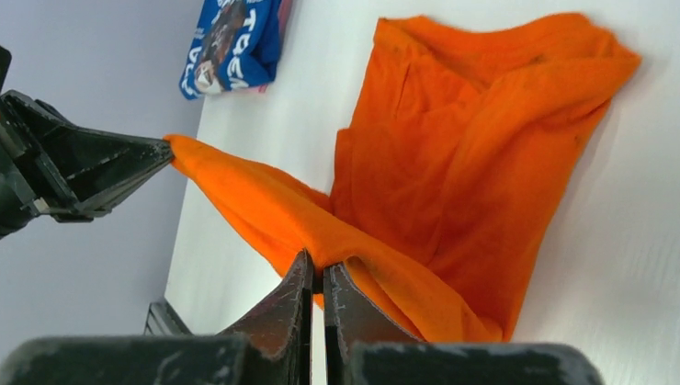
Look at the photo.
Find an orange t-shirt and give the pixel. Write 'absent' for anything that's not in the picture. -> column 466, row 165
